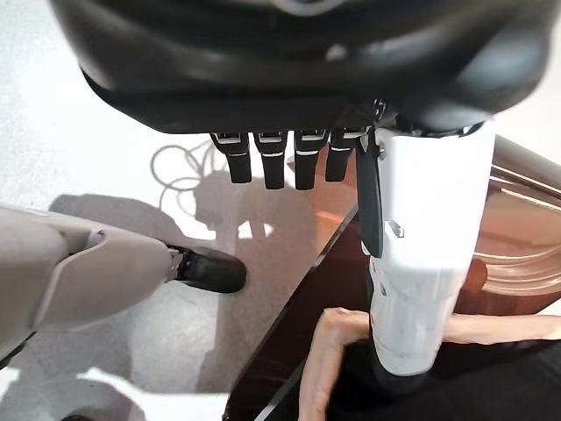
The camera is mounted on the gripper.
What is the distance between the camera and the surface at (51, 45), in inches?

18.2 inches

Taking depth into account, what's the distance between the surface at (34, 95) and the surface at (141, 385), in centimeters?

50.3 centimeters

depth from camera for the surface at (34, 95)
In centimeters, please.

45.4 centimeters

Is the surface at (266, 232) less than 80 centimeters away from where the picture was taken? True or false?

true

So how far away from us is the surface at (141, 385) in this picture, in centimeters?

46.4 centimeters

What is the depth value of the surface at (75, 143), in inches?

18.2 inches

